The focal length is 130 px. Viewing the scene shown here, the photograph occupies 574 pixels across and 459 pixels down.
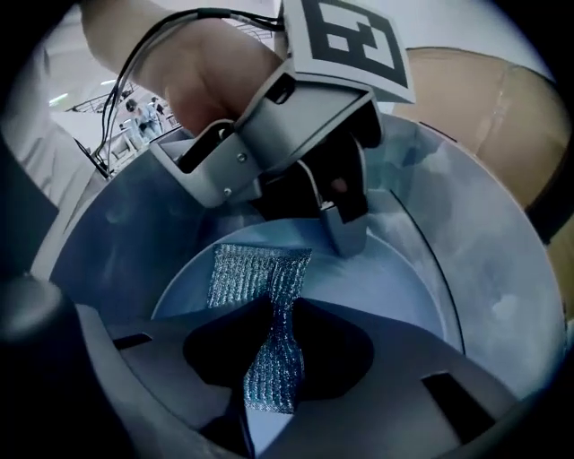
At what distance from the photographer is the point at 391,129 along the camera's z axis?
137 millimetres

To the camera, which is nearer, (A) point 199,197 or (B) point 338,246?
(A) point 199,197

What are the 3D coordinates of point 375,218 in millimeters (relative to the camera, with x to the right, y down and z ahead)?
(131, -13, 179)

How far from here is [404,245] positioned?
0.149 meters

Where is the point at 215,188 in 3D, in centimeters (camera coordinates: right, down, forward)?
(-4.6, -2.5, 8.2)

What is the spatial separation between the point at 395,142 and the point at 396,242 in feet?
0.484

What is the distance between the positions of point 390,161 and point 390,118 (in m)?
0.070

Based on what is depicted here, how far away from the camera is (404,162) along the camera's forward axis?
170 millimetres

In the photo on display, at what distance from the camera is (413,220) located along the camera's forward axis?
0.564 ft

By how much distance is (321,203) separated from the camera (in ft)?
0.312

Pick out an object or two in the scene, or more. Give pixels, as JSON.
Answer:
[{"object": "scrubber", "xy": [256, 273]}]

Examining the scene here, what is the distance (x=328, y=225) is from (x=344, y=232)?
0.017 m

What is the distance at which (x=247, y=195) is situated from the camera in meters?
0.094

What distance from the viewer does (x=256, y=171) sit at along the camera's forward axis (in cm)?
7.9

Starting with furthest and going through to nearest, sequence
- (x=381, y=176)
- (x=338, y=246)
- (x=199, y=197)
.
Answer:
(x=381, y=176)
(x=338, y=246)
(x=199, y=197)

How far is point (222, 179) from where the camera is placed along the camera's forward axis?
0.079 m

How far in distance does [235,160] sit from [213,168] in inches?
0.58

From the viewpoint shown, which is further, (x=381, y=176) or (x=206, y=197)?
(x=381, y=176)
